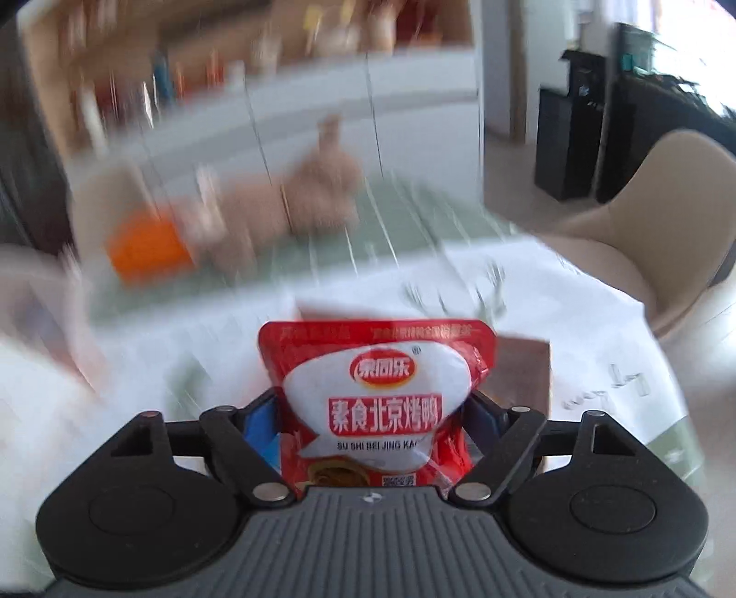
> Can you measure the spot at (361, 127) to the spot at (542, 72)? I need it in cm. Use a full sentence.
Between the spot at (361, 127) and the spot at (542, 72), the distance is 215.8cm.
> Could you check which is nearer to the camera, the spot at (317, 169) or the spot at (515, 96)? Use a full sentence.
Of the spot at (317, 169) and the spot at (515, 96), the shallower in depth is the spot at (317, 169).
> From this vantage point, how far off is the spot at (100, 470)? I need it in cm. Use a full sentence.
The range from the camera to the spot at (100, 470) is 5.0cm.
